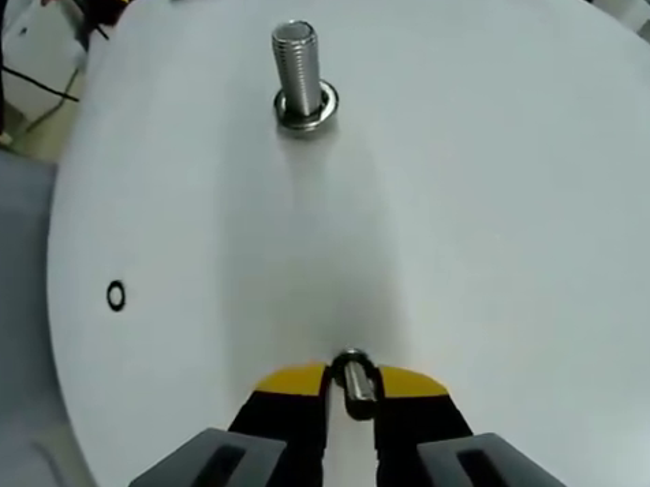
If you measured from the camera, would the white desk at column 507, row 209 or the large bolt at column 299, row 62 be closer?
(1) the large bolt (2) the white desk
1
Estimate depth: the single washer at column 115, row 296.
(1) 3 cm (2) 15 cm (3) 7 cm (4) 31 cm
2
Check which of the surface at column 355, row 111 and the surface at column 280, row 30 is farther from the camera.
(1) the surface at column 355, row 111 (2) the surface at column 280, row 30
1
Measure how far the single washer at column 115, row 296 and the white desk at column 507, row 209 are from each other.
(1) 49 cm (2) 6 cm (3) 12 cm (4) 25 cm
4
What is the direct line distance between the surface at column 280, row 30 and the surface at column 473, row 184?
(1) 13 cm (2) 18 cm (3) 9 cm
1
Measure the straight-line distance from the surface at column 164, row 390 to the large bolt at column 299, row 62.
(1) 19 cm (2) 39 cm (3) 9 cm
1
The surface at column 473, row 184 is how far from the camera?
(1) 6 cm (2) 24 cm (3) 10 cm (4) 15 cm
4
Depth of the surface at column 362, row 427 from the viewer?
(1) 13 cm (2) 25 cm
1
